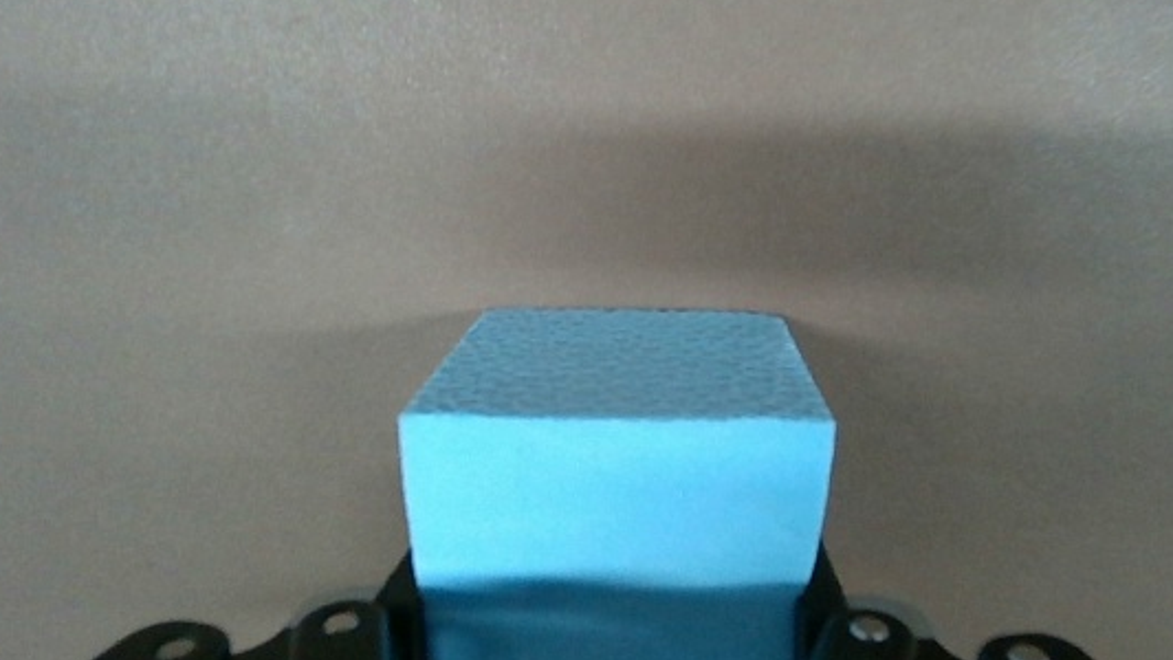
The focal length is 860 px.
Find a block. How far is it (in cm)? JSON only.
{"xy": [615, 469], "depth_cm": 12.1}
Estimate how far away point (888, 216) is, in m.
0.17
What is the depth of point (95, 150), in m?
0.16
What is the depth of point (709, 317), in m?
0.17
